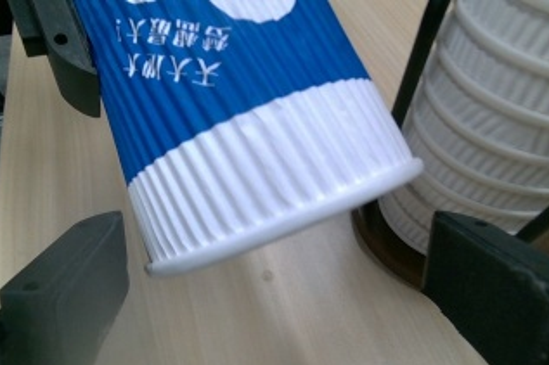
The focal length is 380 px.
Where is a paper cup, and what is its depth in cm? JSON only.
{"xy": [262, 142], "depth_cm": 7.0}
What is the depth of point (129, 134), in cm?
8.2
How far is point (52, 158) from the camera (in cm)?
25.8
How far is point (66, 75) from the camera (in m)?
0.092
